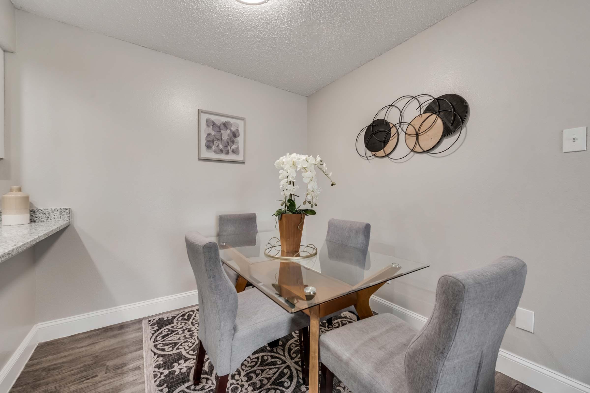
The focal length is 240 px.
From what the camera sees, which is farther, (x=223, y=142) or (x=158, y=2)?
(x=223, y=142)

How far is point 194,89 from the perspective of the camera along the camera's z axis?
250cm

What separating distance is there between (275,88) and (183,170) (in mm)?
1530

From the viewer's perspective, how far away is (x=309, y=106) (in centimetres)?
333

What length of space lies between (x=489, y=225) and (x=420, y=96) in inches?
44.8

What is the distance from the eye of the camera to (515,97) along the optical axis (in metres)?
1.54

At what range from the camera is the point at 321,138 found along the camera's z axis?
10.3 feet

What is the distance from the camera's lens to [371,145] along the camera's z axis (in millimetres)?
2459

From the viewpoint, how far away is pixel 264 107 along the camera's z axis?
2979 millimetres

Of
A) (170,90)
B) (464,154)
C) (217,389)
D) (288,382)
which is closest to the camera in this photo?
(217,389)

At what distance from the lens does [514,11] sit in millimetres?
1546

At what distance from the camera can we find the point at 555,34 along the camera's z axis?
1.40 metres

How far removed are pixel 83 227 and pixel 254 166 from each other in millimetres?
1651

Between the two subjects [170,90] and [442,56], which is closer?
[442,56]

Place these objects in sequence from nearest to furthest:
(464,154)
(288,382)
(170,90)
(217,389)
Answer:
(217,389) < (288,382) < (464,154) < (170,90)

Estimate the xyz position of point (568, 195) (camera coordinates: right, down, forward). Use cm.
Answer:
(152, -1, 136)

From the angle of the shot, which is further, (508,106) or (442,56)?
(442,56)

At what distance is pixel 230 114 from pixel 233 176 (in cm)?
69

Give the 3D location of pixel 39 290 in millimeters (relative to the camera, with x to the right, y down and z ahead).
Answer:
(-1944, 715, 1867)

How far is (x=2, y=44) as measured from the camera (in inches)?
64.8

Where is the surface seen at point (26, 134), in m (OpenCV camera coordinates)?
(-1.99, -0.46, 1.82)

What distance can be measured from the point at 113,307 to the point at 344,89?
10.3 ft

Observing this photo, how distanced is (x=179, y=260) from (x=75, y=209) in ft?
3.11
